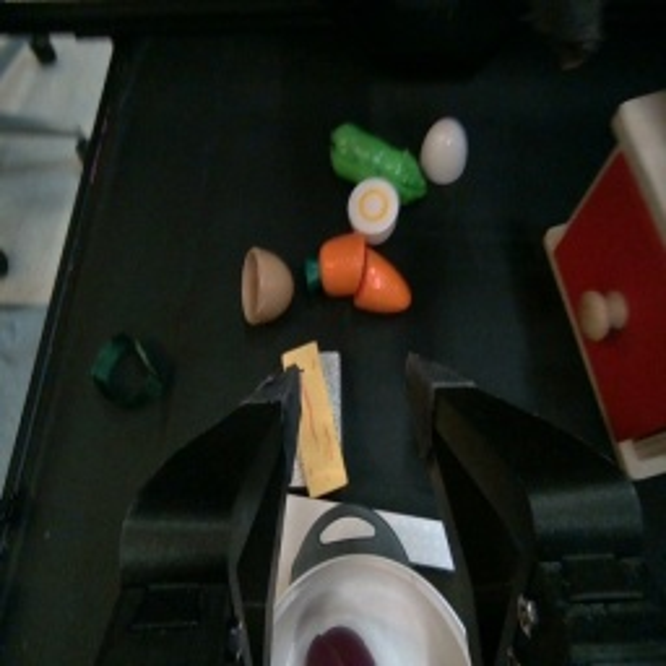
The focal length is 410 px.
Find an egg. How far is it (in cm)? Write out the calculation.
Location: (446, 149)
Opposite edges: (420, 150), (466, 150)
Size in the image = 466 − 420 = 46 px
Real size ≈ 3.7 cm
Depth = focal length × real size ÷ size in the image = 410 × 3.7 ÷ 46 = 33.0 cm
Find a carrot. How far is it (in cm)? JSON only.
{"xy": [365, 269], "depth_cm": 29.8}
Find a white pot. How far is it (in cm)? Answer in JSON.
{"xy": [352, 612], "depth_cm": 21.3}
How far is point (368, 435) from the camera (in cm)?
28.8
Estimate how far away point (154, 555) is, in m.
0.070
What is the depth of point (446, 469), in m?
0.118
